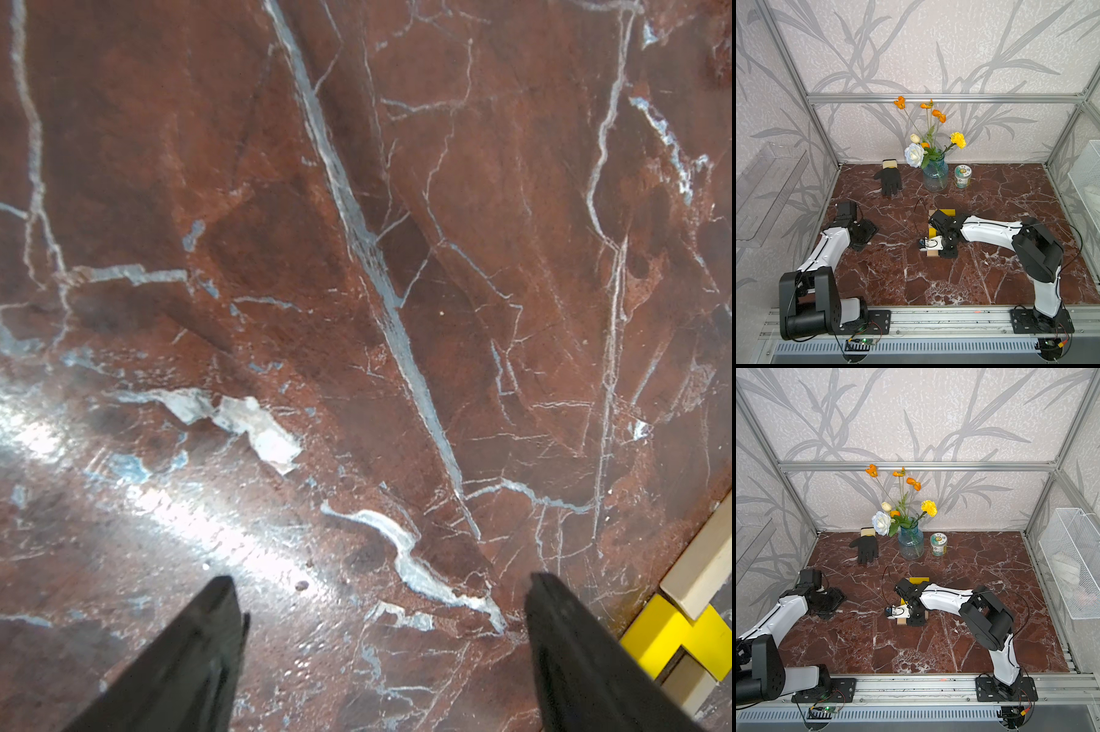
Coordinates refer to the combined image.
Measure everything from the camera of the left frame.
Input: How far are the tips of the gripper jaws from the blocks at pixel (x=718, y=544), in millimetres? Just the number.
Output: 255
